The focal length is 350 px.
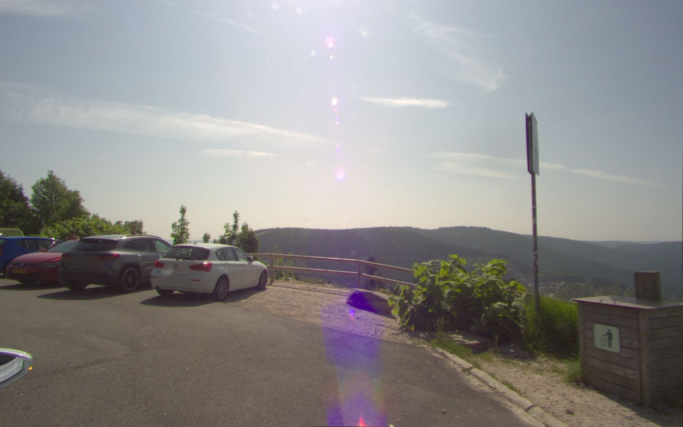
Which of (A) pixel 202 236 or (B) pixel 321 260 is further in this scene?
(A) pixel 202 236

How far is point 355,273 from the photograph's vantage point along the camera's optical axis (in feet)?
40.8

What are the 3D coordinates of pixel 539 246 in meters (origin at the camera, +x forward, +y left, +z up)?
(5.32, -3.02, -0.39)

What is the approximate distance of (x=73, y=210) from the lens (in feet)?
86.6

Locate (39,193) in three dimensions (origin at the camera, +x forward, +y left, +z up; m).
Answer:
(36.82, 31.92, 2.75)

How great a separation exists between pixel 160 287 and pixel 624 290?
9.36 meters

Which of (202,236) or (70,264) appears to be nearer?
(70,264)

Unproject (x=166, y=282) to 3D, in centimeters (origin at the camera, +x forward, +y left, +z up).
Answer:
(856, 431, -147)

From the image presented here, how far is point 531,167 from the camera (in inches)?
217

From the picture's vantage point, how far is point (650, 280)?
3.87 meters

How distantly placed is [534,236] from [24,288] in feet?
42.4

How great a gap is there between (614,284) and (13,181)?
49.0m

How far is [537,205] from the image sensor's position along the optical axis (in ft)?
17.9

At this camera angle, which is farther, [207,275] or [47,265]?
[47,265]

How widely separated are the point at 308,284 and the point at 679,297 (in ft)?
33.4

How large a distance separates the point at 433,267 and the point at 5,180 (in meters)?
46.2

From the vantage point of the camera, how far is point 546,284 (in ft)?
19.1

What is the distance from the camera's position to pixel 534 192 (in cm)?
551

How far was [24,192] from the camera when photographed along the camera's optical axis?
1507 inches

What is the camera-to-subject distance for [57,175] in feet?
124

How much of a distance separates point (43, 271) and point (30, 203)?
37.7 metres

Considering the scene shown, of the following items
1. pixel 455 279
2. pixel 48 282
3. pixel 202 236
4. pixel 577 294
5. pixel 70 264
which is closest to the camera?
pixel 577 294

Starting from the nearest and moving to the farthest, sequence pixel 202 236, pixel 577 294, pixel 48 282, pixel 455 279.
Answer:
pixel 577 294, pixel 455 279, pixel 48 282, pixel 202 236
